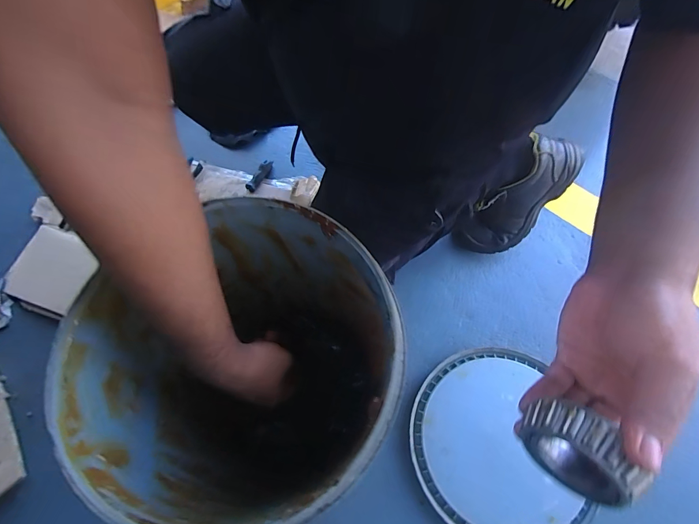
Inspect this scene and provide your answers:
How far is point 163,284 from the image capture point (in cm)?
25.7

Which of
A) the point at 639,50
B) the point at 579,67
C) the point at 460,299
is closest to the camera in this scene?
the point at 639,50

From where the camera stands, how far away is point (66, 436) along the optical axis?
280 mm

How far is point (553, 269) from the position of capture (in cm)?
73.6

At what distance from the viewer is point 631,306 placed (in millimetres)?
220

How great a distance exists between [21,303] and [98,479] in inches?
27.33

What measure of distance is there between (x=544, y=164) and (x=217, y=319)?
1.931ft

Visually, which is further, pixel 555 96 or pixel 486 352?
pixel 486 352

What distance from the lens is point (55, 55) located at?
0.176 meters

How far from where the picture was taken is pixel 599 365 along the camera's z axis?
25.4 cm

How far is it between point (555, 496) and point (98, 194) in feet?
2.344

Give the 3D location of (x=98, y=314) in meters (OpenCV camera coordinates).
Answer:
(-0.251, 0.054, 0.343)

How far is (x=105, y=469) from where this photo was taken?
11.35 inches

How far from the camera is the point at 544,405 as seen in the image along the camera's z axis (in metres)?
0.222

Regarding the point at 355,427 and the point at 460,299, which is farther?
the point at 460,299

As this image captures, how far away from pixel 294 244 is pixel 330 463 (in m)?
0.352

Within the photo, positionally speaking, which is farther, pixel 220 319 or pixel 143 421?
pixel 143 421

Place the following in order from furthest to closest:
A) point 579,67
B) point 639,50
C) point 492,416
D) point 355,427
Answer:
1. point 492,416
2. point 355,427
3. point 579,67
4. point 639,50

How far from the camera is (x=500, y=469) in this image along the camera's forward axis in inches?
22.03

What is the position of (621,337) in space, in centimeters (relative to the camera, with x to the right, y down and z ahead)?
(17.4, 4.9, 22.0)

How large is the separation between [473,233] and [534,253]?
158mm

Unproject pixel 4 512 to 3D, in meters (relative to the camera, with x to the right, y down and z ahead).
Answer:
(-0.590, 0.429, 0.571)

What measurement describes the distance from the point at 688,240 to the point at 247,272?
45.6cm
